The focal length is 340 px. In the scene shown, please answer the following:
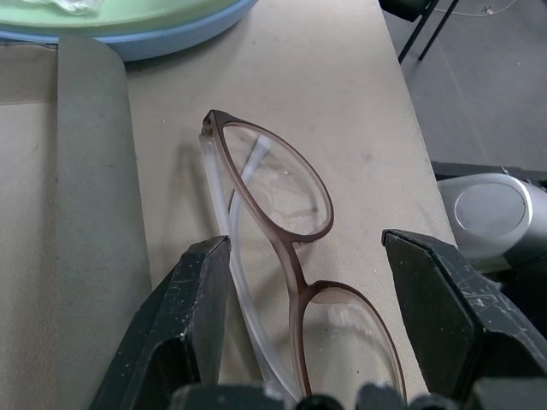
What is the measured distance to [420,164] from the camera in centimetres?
15.0

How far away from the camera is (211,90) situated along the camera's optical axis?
150mm

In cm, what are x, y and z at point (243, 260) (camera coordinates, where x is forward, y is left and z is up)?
(11.9, 1.1, -1.9)

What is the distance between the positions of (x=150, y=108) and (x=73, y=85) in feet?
0.11

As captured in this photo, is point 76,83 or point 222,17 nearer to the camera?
point 76,83

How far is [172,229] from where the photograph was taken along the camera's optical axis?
0.12m

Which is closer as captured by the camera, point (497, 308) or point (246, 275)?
point (497, 308)

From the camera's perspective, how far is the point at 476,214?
0.995ft

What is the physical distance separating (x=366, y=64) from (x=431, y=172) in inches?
2.66

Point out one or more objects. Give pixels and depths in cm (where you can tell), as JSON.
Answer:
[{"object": "light blue plate", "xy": [172, 38], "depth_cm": 13.9}, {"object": "glasses", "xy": [273, 222]}]

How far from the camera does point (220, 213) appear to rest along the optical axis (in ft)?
0.40

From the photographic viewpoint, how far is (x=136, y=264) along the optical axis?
0.297 feet

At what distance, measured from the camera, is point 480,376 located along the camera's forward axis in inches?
2.50

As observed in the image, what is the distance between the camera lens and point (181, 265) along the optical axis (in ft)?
0.29

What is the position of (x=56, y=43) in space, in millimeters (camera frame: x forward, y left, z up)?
(122, 79, 60)

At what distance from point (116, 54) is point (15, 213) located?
70mm

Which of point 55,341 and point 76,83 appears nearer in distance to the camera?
point 55,341

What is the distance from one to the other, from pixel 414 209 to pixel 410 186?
0.44 inches
